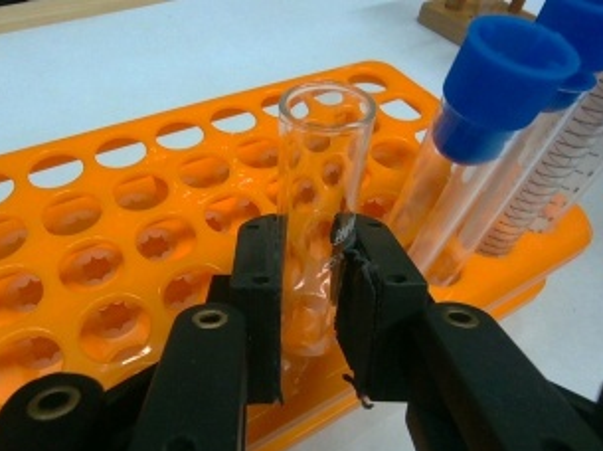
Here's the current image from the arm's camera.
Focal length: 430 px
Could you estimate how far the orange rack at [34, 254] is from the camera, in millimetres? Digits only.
125
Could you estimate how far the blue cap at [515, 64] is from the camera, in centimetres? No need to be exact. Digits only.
6
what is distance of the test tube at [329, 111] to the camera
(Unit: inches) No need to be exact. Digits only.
3
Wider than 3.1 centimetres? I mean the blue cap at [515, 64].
No
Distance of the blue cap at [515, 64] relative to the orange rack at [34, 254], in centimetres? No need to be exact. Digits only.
12
